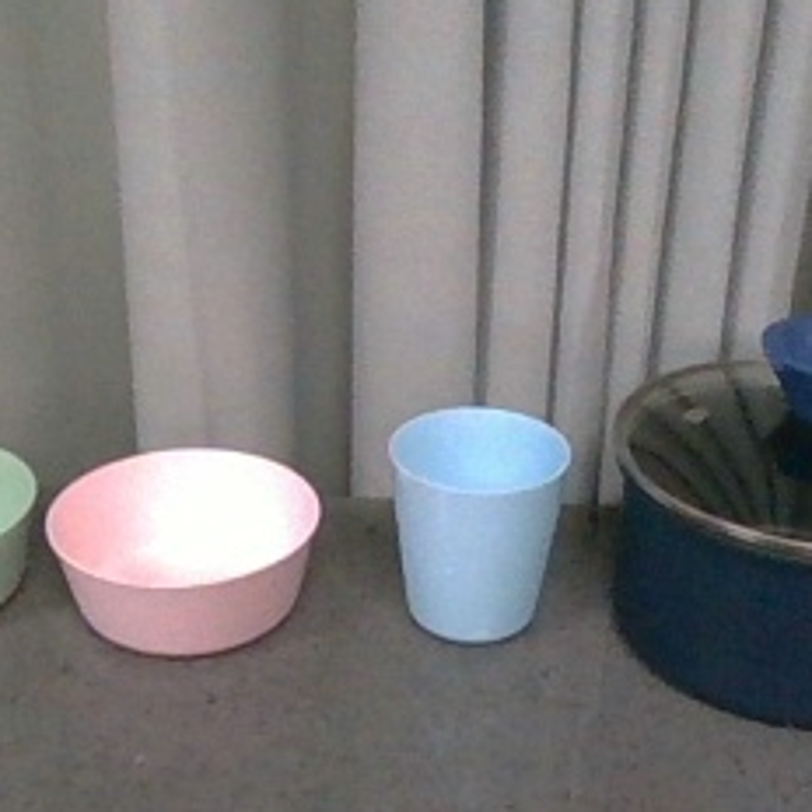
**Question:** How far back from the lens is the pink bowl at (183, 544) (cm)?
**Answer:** Approximately 64.3 cm.

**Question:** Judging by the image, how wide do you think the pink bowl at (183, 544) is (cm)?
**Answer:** Approximately 11.1 cm.

